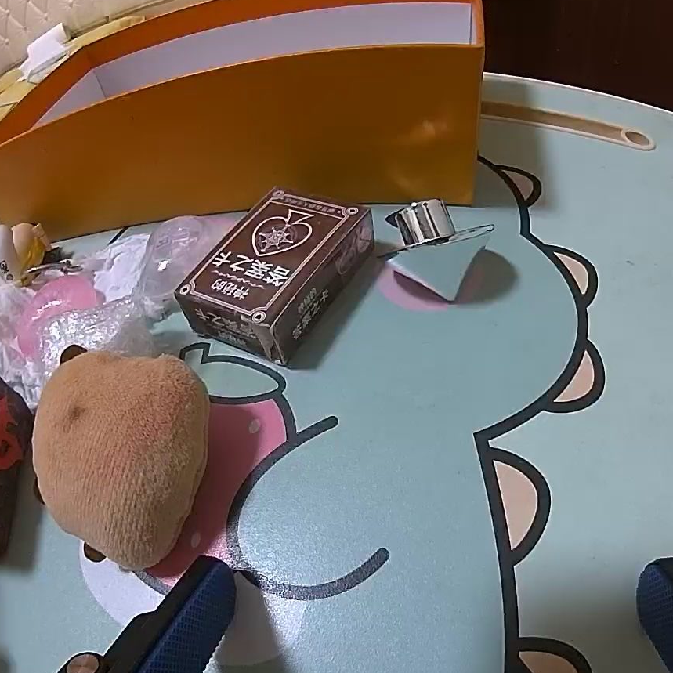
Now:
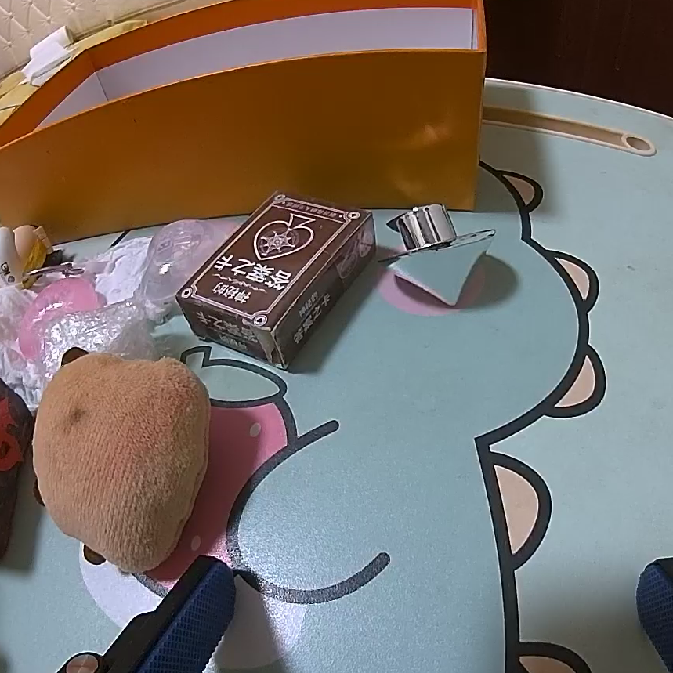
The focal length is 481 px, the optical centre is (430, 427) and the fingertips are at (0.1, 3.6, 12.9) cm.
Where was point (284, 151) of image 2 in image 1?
[283, 147]
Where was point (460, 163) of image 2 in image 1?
[458, 158]
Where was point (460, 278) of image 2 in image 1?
[458, 273]
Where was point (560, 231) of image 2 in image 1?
[559, 226]
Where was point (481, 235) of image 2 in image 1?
[480, 230]
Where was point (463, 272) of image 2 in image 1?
[462, 267]
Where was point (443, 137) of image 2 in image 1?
[442, 132]
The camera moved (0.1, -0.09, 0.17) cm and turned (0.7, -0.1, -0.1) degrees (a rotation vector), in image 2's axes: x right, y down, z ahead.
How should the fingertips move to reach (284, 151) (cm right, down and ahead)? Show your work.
In image 1: (283, 147)
Lens distortion: too large to triangulate
Estimated depth ~ 14.3 cm
Right of the camera ~ -5.1 cm
Down from the camera ~ -9.7 cm
Offset = (right, down, depth) - fingertips = (-5.1, -9.7, 14.3) - (0.1, 3.6, 12.9) = (-5.2, -13.3, 1.4) cm
Between the fingers? no
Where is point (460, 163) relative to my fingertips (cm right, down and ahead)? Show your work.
In image 1: (458, 158)
Lens distortion: too large to triangulate
Estimated depth ~ 14.9 cm
Right of the camera ~ 1.0 cm
Down from the camera ~ -9.2 cm
Offset = (right, down, depth) - fingertips = (1.0, -9.2, 14.9) - (0.1, 3.6, 12.9) = (0.9, -12.8, 2.0) cm
Between the fingers? no
